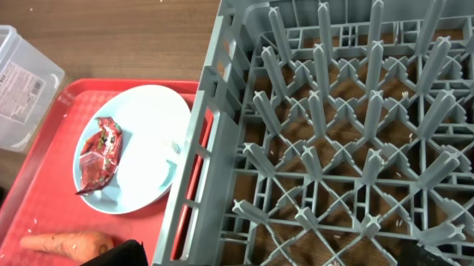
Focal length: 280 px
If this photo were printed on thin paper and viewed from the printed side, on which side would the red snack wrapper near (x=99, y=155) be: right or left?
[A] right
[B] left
B
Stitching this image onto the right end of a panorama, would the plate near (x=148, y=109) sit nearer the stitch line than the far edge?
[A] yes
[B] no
A
